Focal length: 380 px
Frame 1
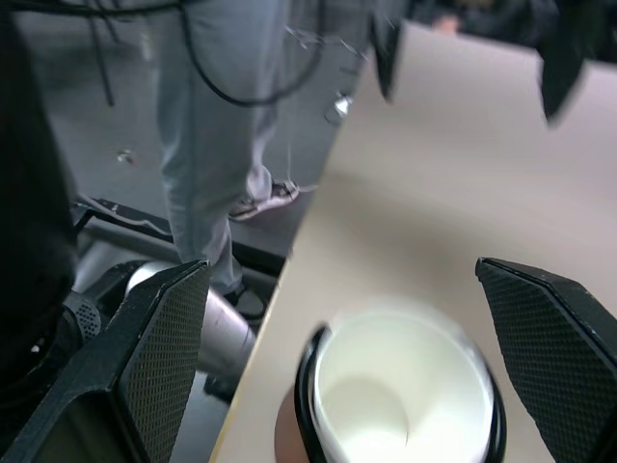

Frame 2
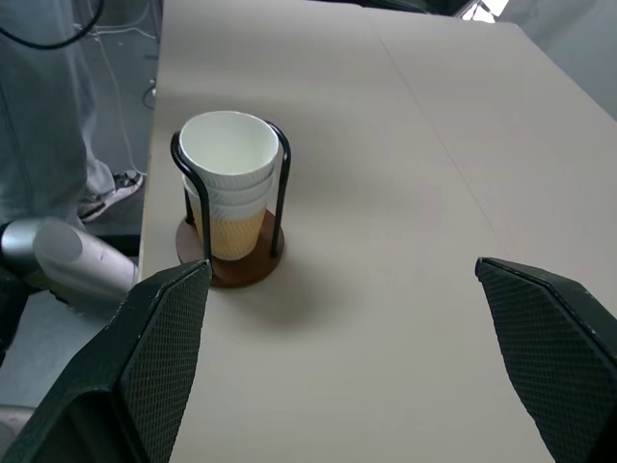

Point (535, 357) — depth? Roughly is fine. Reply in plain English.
Point (535, 357) lies at roughly 78 mm from the camera.
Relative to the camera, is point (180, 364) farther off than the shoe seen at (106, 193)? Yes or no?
no
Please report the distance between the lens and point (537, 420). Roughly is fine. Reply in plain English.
From the lens, point (537, 420) is about 78 mm away.
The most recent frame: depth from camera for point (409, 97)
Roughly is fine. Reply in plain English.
From where the picture was taken, point (409, 97) is about 596 mm away.
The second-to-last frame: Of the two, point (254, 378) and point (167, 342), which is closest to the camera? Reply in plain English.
Between point (254, 378) and point (167, 342), the one closer to the camera is point (167, 342).
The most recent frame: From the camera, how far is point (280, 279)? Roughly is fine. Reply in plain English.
The camera sees point (280, 279) at a depth of 360 mm.
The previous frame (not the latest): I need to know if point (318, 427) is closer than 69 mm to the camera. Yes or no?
no
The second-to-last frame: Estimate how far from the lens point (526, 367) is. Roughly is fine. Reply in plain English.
In camera coordinates, point (526, 367) has a depth of 81 mm.
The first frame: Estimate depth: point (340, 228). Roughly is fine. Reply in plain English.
The estimated depth of point (340, 228) from the camera is 359 mm.
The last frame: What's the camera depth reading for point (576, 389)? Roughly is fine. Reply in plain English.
Point (576, 389) appears at a camera distance of 66 mm.
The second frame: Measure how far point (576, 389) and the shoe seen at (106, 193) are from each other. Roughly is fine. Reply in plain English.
Point (576, 389) and the shoe seen at (106, 193) sit about 1366 mm from each other.
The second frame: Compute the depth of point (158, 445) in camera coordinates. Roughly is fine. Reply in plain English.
Point (158, 445) is at a depth of 67 mm.
